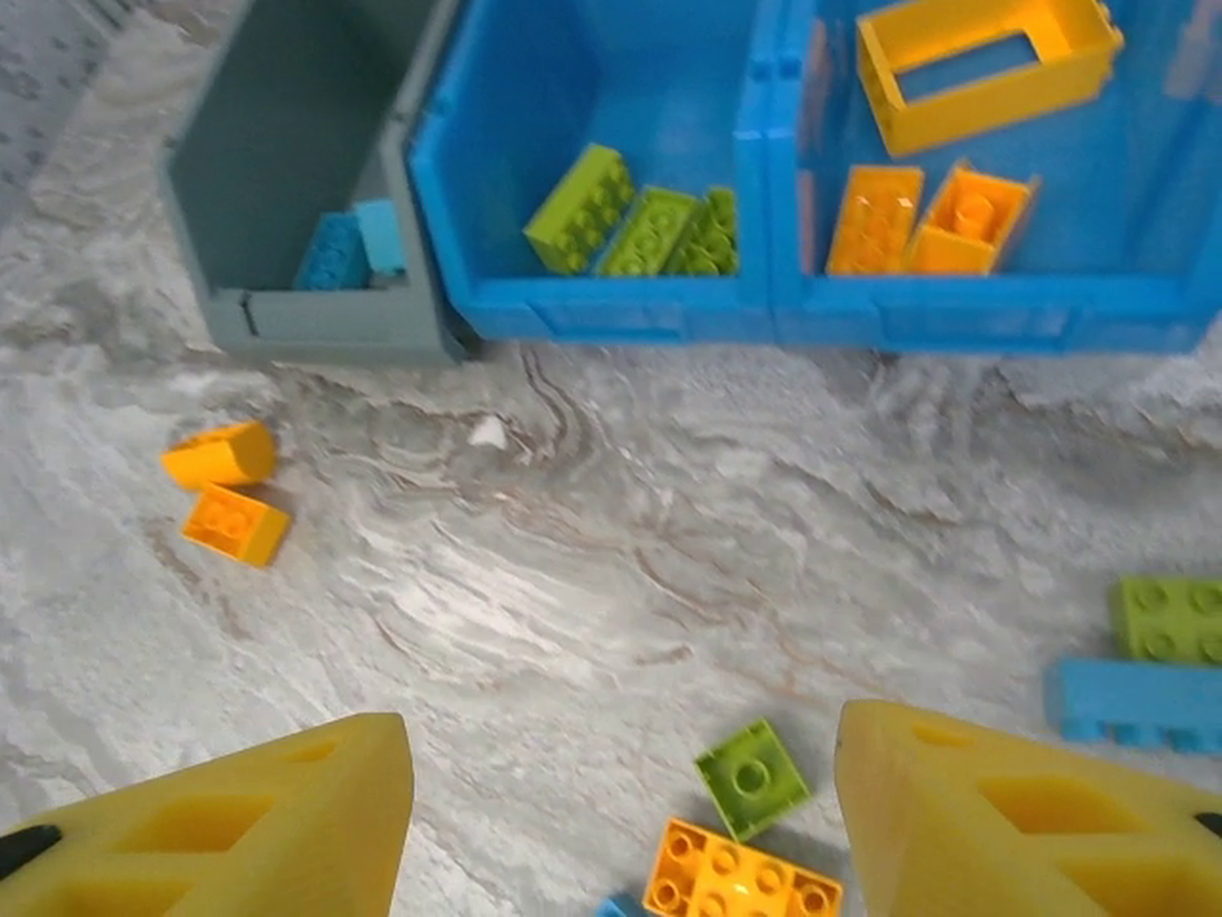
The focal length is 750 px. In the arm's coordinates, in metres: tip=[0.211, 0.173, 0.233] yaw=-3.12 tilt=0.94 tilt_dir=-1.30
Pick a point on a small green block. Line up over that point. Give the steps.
Small green block: at (753, 778)
Spot straight below the gripper: (804, 794)
Gap right in the image ≈ -0.018 m
Gap up in the image ≈ 0.006 m
Image right, in the arm's axes = (cos(yaw), sin(yaw)) = (cos(-3.12), sin(-3.12)) = (-1.000, -0.022)
Image up, in the arm's axes = (-sin(yaw), cos(yaw)) = (0.022, -1.000)
Move = gap right × image right + gap up × image up = -0.018 × (-1.000, -0.022) + 0.006 × (0.022, -1.000) = (0.018, -0.006) m
Target = tip + move = (0.211, 0.173) + (0.018, -0.006) = (0.229, 0.167) m
Length of the move = √(0.018² + (-0.006)²) = 0.019 m
Lined up already (within 0.02 m)? 0.019 < 0.02, so yes
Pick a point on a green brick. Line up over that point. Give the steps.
Green brick: at (1165, 619)
Spot straight below the gripper: (804, 794)
Gap right in the image ≈ 0.126 m
Gap up in the image ≈ 0.049 m
Image right, in the arm's axes = (cos(yaw), sin(yaw)) = (cos(-3.12), sin(-3.12)) = (-1.000, -0.022)
Image up, in the arm's axes = (-sin(yaw), cos(yaw)) = (0.022, -1.000)
Move = gap right × image right + gap up × image up = 0.126 × (-1.000, -0.022) + 0.049 × (0.022, -1.000) = (-0.125, -0.052) m
Target = tip + move = (0.211, 0.173) + (-0.125, -0.052) = (0.086, 0.121) m
Length of the move = √((-0.125)² + (-0.052)²) = 0.135 m
Lined up already (within 0.02 m)? 0.135 ≥ 0.02, so no
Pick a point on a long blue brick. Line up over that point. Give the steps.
Long blue brick: at (1138, 705)
Spot straight below the gripper: (804, 794)
Gap right in the image ≈ 0.107 m
Gap up in the image ≈ 0.022 m
Image right, in the arm's axes = (cos(yaw), sin(yaw)) = (cos(-3.12), sin(-3.12)) = (-1.000, -0.022)
Image up, in the arm's axes = (-sin(yaw), cos(yaw)) = (0.022, -1.000)
Move = gap right × image right + gap up × image up = 0.107 × (-1.000, -0.022) + 0.022 × (0.022, -1.000) = (-0.107, -0.024) m
Target = tip + move = (0.211, 0.173) + (-0.107, -0.024) = (0.104, 0.149) m
Length of the move = √((-0.107)² + (-0.024)²) = 0.110 m
Lined up already (within 0.02 m)? 0.110 ≥ 0.02, so no
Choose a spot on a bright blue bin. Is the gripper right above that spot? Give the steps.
Bright blue bin: at (663, 81)
Spot straight below the gripper: (804, 794)
Gap right in the image ≈ -0.032 m
Gap up in the image ≈ 0.389 m
Image right, in the arm's axes = (cos(yaw), sin(yaw)) = (cos(-3.12), sin(-3.12)) = (-1.000, -0.022)
Image up, in the arm's axes = (-sin(yaw), cos(yaw)) = (0.022, -1.000)
Move = gap right × image right + gap up × image up = -0.032 × (-1.000, -0.022) + 0.389 × (0.022, -1.000) = (0.041, -0.388) m
Target = tip + move = (0.211, 0.173) + (0.041, -0.388) = (0.252, -0.215) m
Length of the move = √(0.041² + (-0.388)²) = 0.390 m
Lined up (within 0.02 m)? 0.390 ≥ 0.02, so no
